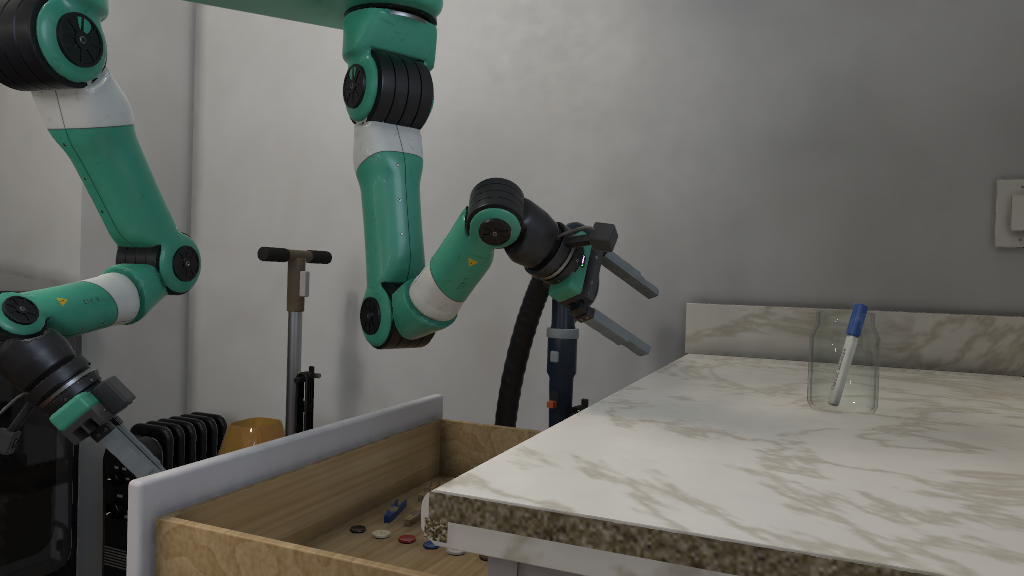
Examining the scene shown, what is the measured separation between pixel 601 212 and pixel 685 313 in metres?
0.293

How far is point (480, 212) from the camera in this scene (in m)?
0.752

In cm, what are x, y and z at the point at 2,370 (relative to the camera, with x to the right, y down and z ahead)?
(-53.0, 8.6, 73.9)

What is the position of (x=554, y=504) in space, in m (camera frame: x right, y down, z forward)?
(0.028, 0.145, 0.475)

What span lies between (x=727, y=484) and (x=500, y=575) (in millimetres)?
182

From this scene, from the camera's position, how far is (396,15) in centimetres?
92.5

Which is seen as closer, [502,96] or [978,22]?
[978,22]

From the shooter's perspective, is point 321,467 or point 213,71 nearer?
point 321,467

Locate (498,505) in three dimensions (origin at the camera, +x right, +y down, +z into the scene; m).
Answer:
(-0.009, 0.147, 0.481)

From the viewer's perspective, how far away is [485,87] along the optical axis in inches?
67.55

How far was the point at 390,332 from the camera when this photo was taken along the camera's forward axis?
0.898 meters

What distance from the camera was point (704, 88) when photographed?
1.514 m

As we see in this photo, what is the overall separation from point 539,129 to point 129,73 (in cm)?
112.5

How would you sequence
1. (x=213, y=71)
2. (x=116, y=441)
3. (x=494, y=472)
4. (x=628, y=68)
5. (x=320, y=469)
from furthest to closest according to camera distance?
1. (x=213, y=71)
2. (x=628, y=68)
3. (x=320, y=469)
4. (x=116, y=441)
5. (x=494, y=472)

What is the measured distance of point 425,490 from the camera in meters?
1.081

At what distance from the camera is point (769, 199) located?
1.463 meters

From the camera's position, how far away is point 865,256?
1394 mm

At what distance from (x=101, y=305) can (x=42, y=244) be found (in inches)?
48.67

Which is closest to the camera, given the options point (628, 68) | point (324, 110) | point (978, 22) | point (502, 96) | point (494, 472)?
point (494, 472)

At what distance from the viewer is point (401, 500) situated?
3.486 ft

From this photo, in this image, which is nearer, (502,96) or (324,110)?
(502,96)

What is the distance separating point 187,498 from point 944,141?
1.392m

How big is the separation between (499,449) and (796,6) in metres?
1.065
